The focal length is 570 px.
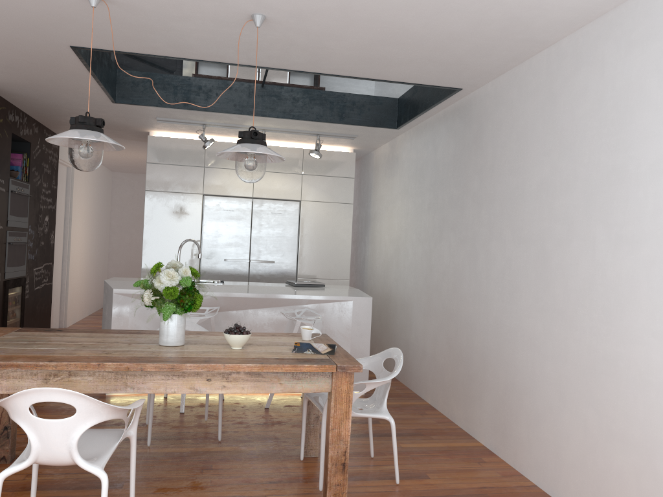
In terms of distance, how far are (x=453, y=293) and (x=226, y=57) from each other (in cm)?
241

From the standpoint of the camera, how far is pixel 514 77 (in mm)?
3709

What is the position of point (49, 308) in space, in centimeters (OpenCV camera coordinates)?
(-346, 73, 705)

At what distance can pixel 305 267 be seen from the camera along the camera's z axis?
6.79 m

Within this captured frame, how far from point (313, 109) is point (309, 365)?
11.4 feet

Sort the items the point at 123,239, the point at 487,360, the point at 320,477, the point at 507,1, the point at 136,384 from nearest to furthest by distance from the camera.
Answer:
the point at 136,384
the point at 507,1
the point at 320,477
the point at 487,360
the point at 123,239

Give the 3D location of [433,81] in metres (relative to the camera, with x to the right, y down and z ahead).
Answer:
(0.73, -1.19, 4.11)

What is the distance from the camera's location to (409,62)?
3718 mm

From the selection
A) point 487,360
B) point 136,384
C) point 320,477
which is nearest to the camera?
point 136,384

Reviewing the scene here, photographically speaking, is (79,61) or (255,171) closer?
(255,171)

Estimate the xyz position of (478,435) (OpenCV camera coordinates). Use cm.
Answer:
(102, 129, 396)

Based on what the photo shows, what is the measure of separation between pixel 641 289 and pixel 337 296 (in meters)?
2.75

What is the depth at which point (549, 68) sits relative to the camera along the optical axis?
3.31 meters

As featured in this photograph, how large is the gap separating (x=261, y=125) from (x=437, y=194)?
205cm

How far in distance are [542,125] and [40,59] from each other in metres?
3.41

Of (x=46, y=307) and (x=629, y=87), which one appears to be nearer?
(x=629, y=87)

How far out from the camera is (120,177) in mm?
10742

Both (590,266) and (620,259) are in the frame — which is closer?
(620,259)

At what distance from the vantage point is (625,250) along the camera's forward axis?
8.59 ft

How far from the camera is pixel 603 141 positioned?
281 cm

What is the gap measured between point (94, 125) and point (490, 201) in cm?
254

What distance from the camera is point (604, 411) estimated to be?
8.89 ft

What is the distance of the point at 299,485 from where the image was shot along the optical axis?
3.07 meters
